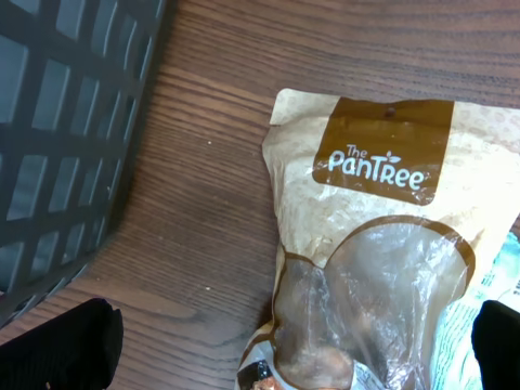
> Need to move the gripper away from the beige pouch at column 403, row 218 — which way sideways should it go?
Left.
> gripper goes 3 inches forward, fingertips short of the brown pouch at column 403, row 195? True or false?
True.
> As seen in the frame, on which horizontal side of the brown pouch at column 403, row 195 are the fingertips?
Left.
